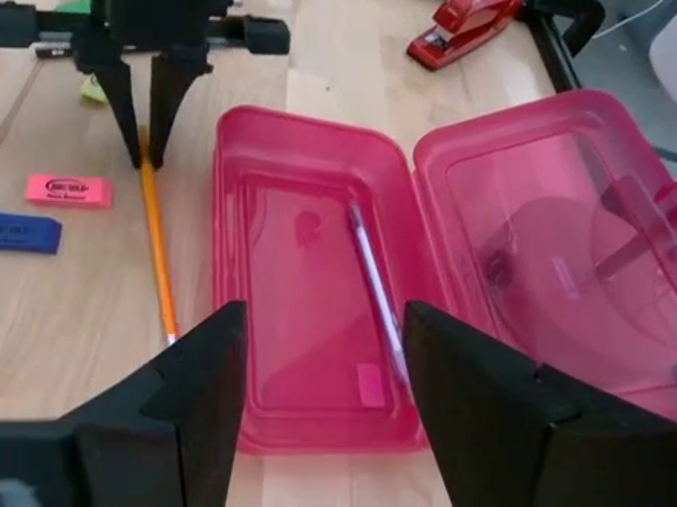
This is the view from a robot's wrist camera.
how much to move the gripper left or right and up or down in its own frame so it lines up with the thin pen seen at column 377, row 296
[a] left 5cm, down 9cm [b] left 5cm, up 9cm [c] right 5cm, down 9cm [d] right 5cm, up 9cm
[c]
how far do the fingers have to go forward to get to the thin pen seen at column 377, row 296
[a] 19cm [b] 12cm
[a]
